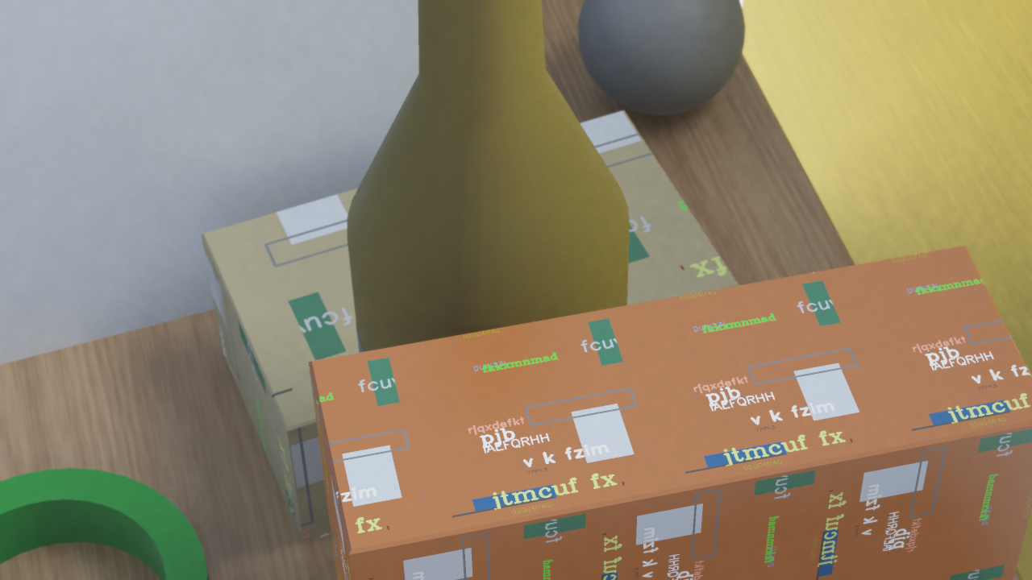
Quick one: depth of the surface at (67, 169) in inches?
Approx. 29.4 in.
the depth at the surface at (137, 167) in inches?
Approx. 29.8 in.
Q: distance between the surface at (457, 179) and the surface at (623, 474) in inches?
Approx. 3.7 in.
